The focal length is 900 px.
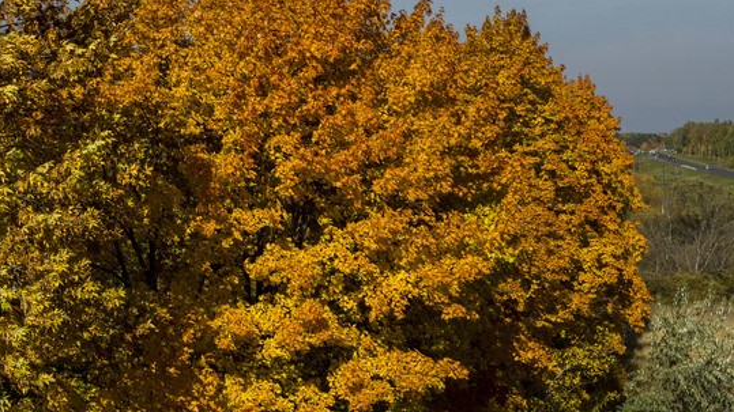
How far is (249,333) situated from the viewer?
19.1 m

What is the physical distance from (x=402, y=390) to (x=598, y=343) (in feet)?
65.4

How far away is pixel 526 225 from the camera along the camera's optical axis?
29594 millimetres

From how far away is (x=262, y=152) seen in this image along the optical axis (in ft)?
68.5

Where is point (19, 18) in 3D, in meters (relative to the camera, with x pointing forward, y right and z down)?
(15.50, -6.06, -3.28)

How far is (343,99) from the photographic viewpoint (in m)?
21.5

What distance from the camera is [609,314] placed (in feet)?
129

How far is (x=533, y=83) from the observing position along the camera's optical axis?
4100 cm

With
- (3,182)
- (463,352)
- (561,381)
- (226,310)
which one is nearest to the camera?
(3,182)

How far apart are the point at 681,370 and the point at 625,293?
10.7 meters

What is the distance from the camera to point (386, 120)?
22.3 meters

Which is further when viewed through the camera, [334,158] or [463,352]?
[463,352]

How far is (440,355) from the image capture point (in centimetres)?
2609

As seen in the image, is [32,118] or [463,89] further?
[463,89]

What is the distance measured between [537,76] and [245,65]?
23.1 m

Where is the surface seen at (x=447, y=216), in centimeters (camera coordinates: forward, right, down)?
(2317, 207, 28)

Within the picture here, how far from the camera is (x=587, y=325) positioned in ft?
126

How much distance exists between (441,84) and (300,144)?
534cm

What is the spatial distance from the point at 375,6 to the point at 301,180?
6.26 meters

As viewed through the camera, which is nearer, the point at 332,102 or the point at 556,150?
the point at 332,102

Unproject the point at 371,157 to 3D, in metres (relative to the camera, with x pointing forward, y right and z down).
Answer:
(20.68, 0.09, -1.13)

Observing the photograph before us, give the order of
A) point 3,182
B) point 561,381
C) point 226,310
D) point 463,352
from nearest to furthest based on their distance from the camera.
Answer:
1. point 3,182
2. point 226,310
3. point 463,352
4. point 561,381

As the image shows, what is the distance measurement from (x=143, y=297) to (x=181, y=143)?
11.6 ft
